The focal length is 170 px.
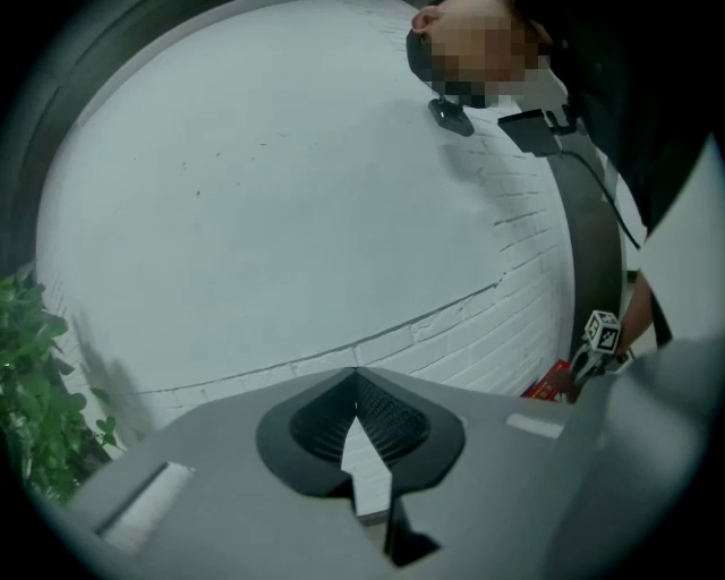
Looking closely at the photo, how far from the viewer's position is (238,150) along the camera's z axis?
0.235 metres

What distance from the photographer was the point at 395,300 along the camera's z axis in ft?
1.053

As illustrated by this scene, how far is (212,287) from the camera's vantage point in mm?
262

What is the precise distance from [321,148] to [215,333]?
0.413 metres

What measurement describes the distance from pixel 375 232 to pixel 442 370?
1.130 ft

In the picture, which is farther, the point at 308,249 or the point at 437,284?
the point at 437,284

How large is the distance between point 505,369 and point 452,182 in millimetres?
538

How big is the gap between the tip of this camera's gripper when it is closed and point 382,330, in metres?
0.217

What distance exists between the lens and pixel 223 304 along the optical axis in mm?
269

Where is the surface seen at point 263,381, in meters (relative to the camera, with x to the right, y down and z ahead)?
(-0.208, 0.190, 0.299)

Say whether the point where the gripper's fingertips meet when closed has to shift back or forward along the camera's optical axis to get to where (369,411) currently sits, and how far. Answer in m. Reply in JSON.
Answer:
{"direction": "back", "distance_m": 0.021}

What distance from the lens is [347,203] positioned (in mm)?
285

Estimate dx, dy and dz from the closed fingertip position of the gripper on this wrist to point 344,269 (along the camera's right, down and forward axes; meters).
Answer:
(-0.042, -0.090, 0.188)

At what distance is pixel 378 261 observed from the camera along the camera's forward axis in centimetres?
30.6

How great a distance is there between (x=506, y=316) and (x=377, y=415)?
1.574 ft

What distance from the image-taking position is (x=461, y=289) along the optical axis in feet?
1.125

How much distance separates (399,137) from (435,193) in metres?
0.143

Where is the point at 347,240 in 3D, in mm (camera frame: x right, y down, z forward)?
(-30, -86, 293)

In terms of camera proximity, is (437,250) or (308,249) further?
(437,250)

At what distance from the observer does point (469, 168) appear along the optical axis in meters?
0.317

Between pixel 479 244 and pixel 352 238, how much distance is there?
11.29 inches

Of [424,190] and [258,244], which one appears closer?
[258,244]

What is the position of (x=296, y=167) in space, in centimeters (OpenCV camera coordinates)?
(-12.4, -22.4, 26.1)

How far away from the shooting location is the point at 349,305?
308mm

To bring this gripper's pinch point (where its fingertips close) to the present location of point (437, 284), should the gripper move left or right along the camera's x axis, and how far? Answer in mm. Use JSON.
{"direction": "right", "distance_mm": 142}
